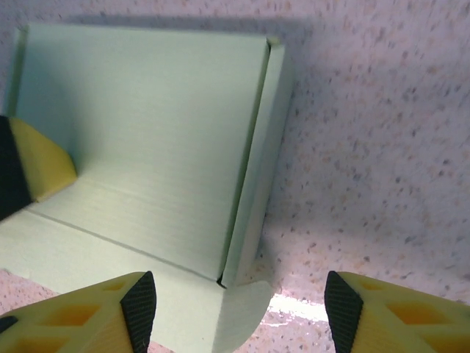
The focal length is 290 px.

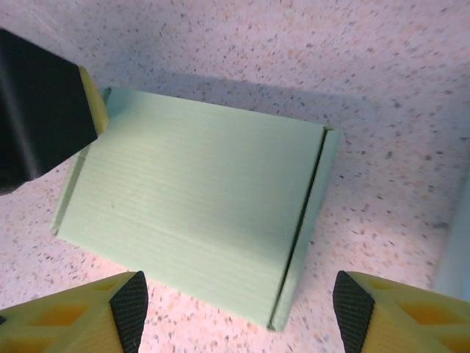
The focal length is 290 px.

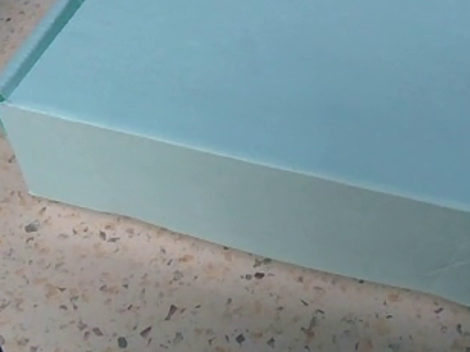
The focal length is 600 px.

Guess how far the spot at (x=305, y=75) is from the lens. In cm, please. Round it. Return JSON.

{"estimate_cm": 17}

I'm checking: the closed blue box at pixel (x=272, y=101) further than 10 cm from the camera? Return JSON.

{"estimate": true}

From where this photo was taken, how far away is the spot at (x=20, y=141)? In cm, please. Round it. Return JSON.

{"estimate_cm": 18}

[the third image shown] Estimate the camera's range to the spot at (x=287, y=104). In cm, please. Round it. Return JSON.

{"estimate_cm": 16}

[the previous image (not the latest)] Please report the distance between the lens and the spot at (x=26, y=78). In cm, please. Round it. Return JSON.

{"estimate_cm": 12}

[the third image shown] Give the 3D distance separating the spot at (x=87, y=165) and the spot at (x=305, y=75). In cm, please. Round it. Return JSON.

{"estimate_cm": 7}

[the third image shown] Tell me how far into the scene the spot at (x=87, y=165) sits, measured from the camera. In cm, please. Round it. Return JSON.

{"estimate_cm": 18}

